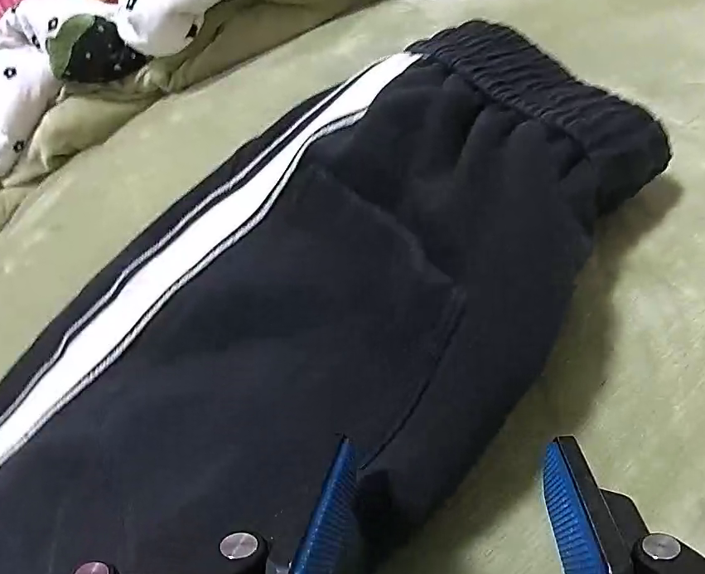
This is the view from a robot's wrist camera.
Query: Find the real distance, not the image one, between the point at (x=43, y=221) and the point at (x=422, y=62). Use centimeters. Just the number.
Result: 58.3
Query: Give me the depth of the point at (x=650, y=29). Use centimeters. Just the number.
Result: 29.9
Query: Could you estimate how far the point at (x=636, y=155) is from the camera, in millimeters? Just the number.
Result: 167
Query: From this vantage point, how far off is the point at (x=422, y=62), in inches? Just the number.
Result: 9.2
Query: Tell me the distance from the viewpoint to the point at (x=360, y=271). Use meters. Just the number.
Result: 0.206
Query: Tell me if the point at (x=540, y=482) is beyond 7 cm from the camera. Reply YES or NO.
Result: YES.
